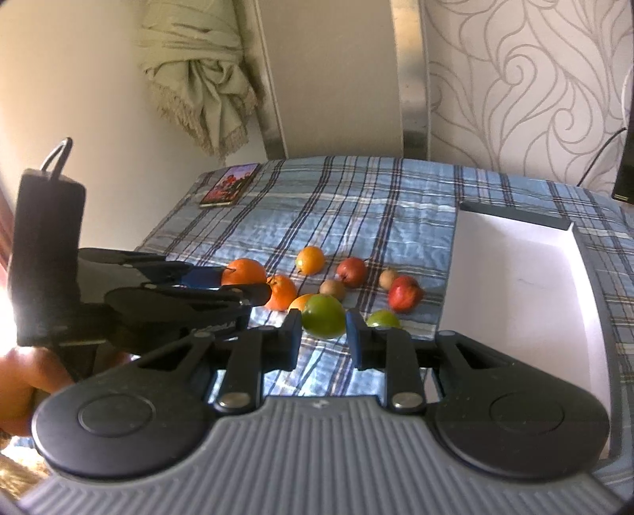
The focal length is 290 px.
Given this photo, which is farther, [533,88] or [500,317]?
[533,88]

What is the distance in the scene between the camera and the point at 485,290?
10.76 inches

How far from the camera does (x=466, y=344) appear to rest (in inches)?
3.03

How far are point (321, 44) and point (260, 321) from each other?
528mm

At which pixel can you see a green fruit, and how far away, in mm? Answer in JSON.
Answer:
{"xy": [323, 321], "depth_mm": 144}

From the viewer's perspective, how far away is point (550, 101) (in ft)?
1.363

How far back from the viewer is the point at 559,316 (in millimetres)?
222

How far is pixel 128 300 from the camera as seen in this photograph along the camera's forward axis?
0.118m

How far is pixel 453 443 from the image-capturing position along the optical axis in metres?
0.040

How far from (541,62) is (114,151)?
87.9 centimetres

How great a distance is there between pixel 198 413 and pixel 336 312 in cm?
10.2

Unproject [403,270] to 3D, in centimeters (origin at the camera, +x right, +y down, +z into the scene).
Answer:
(9.1, 3.0, 32.1)

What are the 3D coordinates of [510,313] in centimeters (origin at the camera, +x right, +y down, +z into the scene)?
(18.8, 6.9, 24.4)

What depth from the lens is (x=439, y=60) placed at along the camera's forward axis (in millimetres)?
473

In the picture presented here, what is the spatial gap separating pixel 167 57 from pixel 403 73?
0.468 metres

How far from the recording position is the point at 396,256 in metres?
0.341

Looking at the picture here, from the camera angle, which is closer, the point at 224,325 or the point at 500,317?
the point at 224,325

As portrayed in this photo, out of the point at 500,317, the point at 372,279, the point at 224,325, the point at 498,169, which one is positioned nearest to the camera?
the point at 224,325
